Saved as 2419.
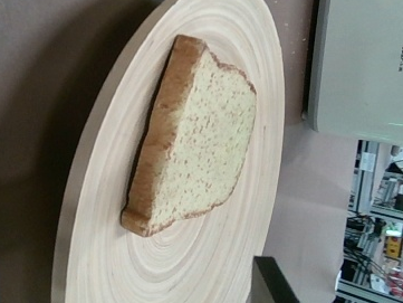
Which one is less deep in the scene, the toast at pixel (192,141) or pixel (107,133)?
pixel (107,133)
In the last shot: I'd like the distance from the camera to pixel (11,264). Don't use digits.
twenty centimetres
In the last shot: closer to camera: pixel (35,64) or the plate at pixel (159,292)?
pixel (35,64)
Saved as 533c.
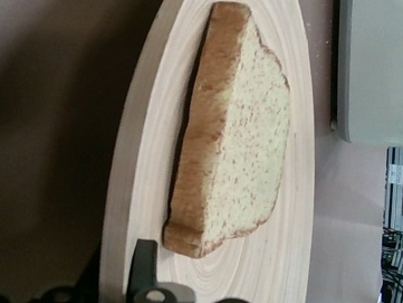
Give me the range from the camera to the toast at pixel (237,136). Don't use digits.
twenty-one centimetres
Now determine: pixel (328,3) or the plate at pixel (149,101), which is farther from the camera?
pixel (328,3)
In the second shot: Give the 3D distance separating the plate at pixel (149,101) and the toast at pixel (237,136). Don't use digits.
eight centimetres
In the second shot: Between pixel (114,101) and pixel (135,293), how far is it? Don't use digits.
ten centimetres
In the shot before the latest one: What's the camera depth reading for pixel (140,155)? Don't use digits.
twenty-five centimetres
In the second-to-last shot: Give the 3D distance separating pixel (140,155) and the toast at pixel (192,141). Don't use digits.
four centimetres
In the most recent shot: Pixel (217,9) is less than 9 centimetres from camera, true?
no
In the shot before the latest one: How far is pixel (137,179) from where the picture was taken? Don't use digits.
twenty-five centimetres
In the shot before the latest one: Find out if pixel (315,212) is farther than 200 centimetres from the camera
no
